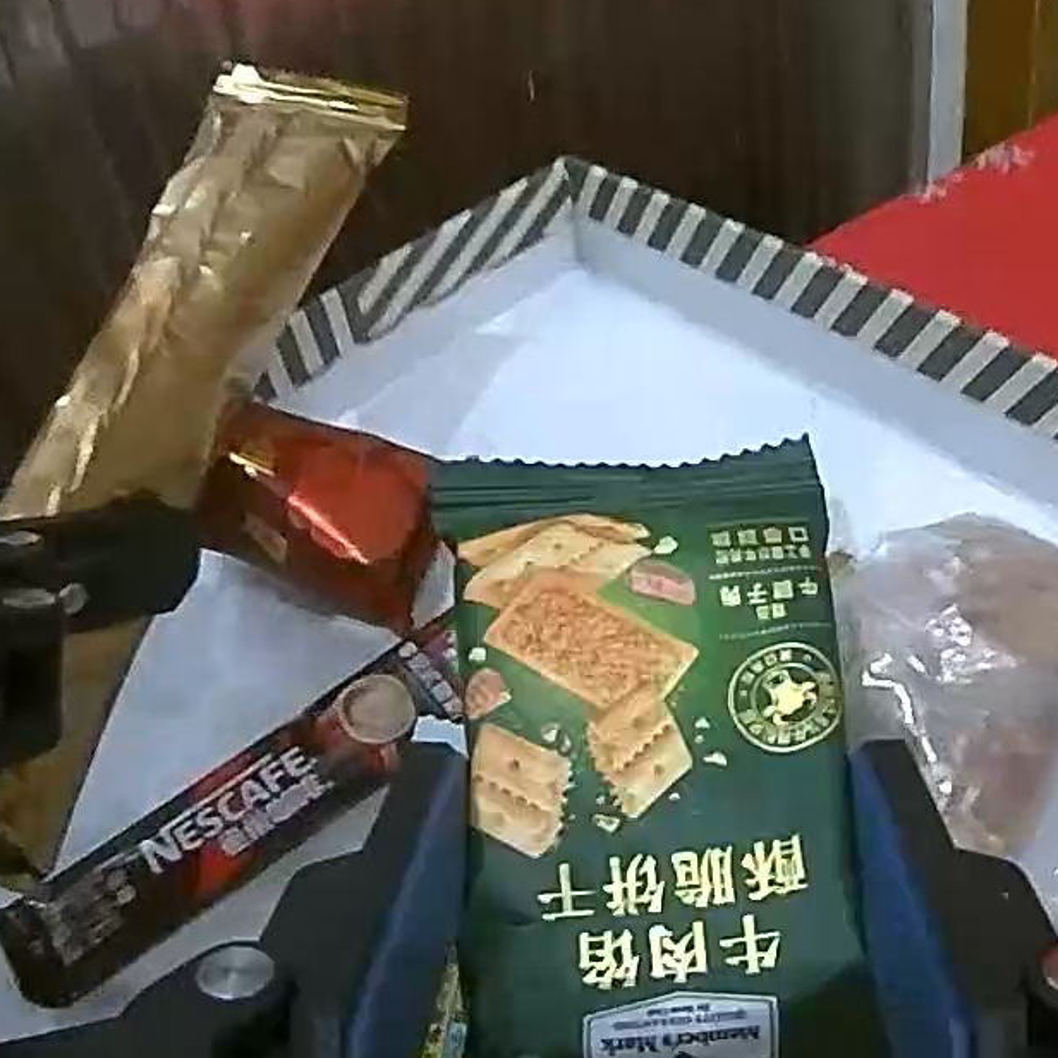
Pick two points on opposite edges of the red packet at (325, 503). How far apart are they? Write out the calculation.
Physical span: about 3.6 cm
Edges: (296, 591), (349, 431)
Span in the image = sqrt((349 - 296)^2 + (591 - 431)^2) = 169 px
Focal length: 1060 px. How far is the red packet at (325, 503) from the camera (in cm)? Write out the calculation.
Distance from the camera = focal length * physical span / span in the image = 1060 * 3.6 / 169 = 22.6 cm
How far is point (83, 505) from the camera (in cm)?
16.4
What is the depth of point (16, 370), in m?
0.373
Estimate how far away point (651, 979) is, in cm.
10.7
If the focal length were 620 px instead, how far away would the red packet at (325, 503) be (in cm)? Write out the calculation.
Distance from the camera = focal length * physical span / span in the image = 620 * 3.6 / 169 = 13.2 cm
